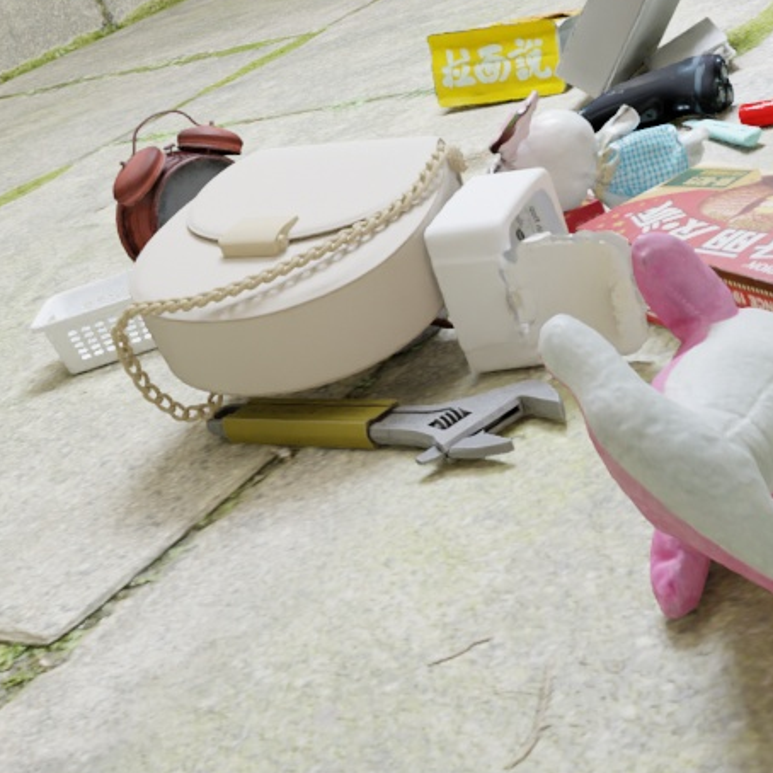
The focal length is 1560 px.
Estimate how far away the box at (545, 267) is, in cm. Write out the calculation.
Edges: (433, 273), (629, 246)
Real span across the line of sight ~ 12.1 cm
Span in the image = sqrt((629 - 433)**2 + (273 - 246)**2) = 198 px
Distance = focal length * real span / span in the image = 1560 * 12.1 / 198 = 95.3 cm
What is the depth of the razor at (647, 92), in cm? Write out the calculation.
Edges: (581, 115), (729, 79)
Real span across the line of sight ~ 13.3 cm
Span in the image = sqrt((729 - 581)**2 + (115 - 79)**2) = 152 px
Distance = focal length * real span / span in the image = 1560 * 13.3 / 152 = 136.5 cm
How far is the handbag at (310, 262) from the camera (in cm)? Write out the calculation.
Edges: (159, 408), (442, 138)
Real span across the line of sight ~ 25.5 cm
Span in the image = sqrt((442 - 159)**2 + (408 - 138)**2) = 391 px
Distance = focal length * real span / span in the image = 1560 * 25.5 / 391 = 101.7 cm
